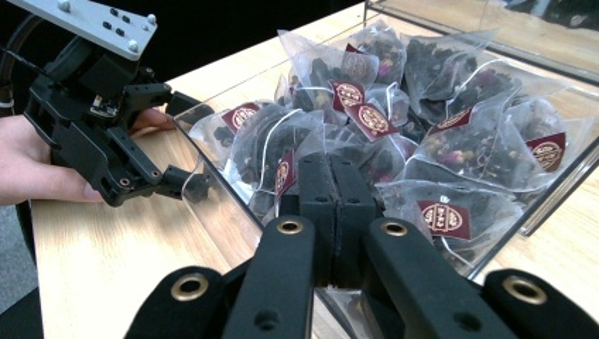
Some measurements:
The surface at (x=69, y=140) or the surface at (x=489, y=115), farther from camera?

surface at (x=69, y=140)

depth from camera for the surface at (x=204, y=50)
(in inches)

35.1

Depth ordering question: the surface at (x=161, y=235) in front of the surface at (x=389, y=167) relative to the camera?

no

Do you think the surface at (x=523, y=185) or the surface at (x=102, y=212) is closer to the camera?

surface at (x=523, y=185)

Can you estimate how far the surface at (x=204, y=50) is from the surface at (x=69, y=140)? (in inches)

31.0

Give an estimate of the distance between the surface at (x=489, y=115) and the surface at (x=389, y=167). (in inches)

1.8

